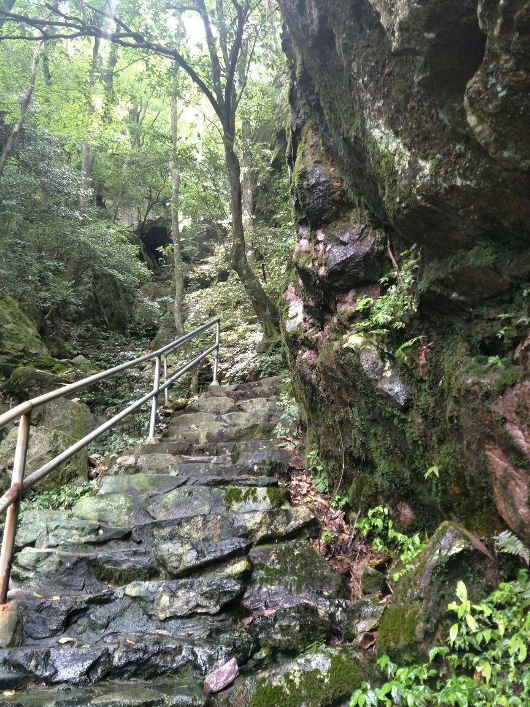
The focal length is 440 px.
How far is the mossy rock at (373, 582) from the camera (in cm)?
251.2
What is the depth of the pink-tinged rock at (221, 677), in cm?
191.4
